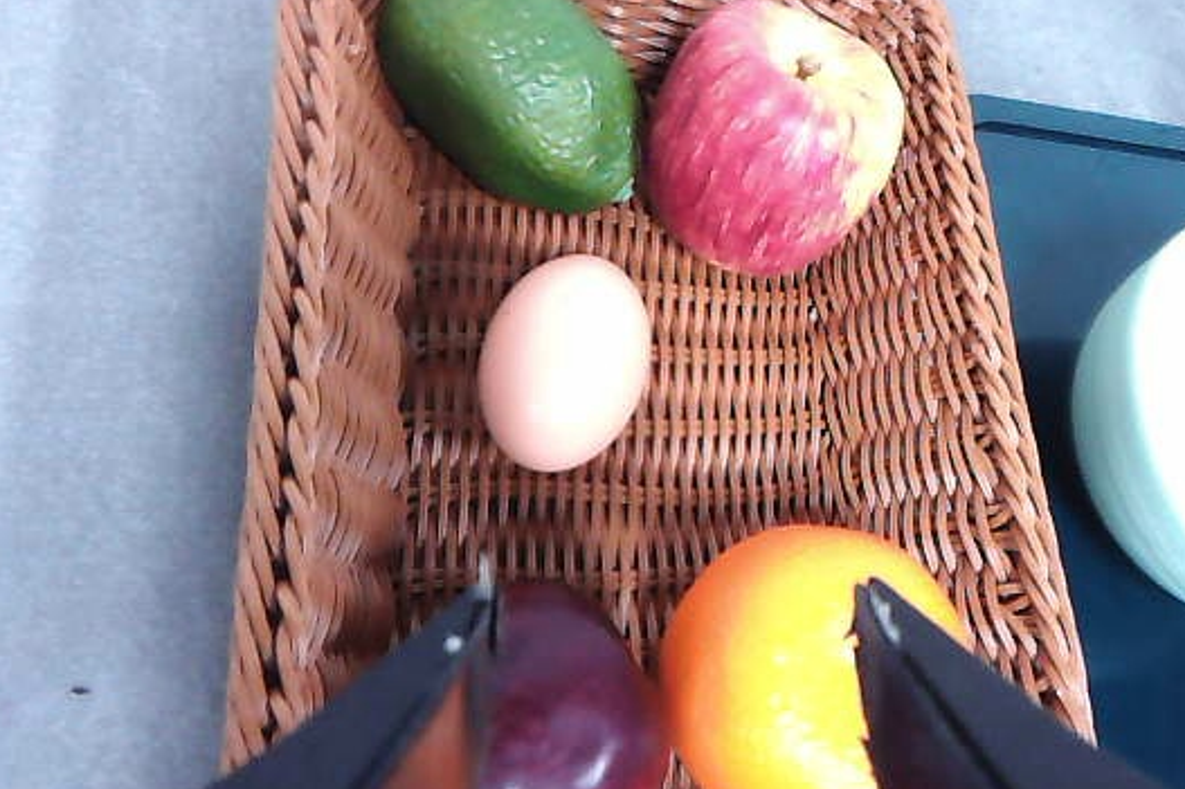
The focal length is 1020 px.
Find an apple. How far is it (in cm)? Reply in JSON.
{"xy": [776, 127], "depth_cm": 26.9}
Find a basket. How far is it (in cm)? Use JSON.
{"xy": [846, 392], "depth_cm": 32.2}
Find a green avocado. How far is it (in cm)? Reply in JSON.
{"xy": [495, 64], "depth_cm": 26.7}
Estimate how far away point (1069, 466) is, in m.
0.363
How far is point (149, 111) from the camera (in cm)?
29.6
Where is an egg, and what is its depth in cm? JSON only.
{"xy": [572, 333], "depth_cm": 25.9}
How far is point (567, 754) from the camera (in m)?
0.205
